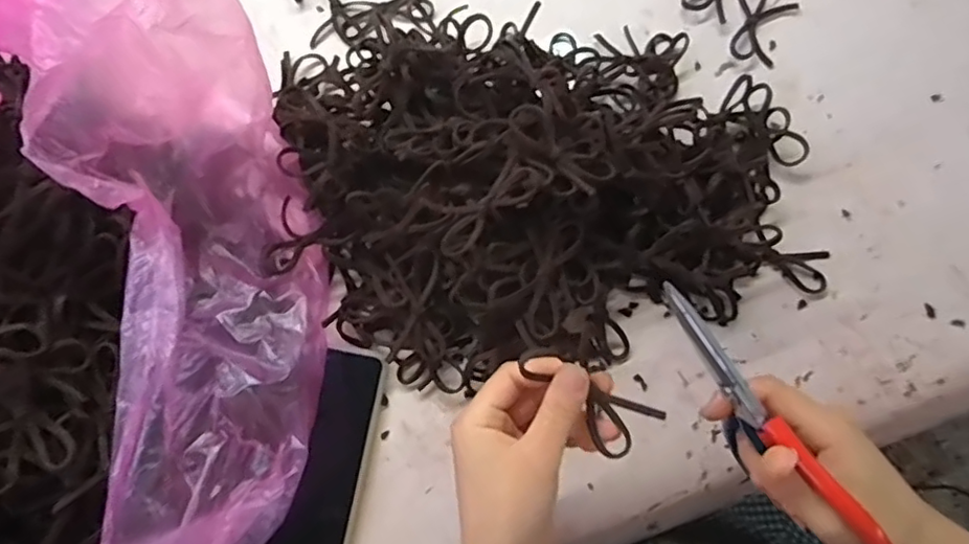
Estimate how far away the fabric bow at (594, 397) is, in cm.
30.5
